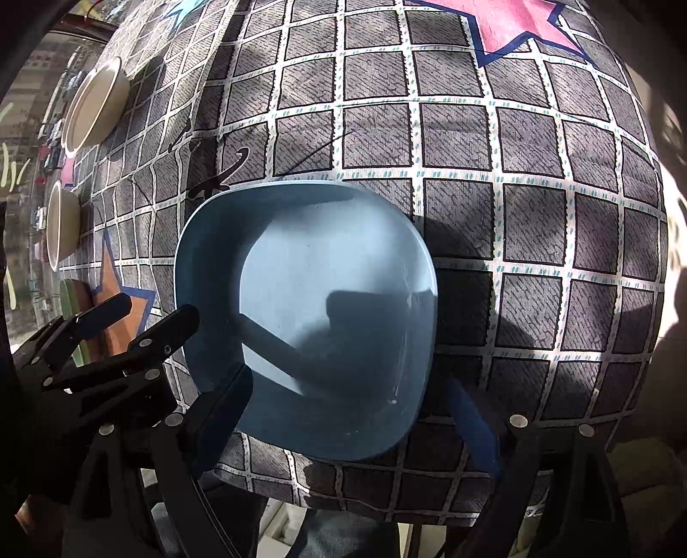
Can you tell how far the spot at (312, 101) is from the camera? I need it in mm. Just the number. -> 122
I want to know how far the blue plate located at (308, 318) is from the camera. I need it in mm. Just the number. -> 135
